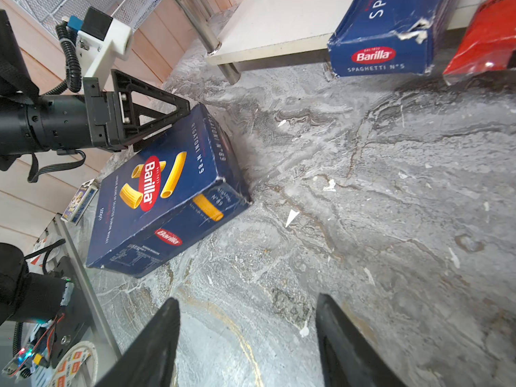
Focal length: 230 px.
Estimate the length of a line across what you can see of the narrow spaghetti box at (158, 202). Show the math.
True size ≈ 14.2 cm
Endpoints: (127, 161), (191, 245)
Size in pixels = sqrt((191 - 127)^2 + (245 - 161)^2) = 106 px
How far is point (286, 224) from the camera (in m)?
0.23
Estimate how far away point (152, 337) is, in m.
0.07
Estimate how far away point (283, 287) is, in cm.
20.7
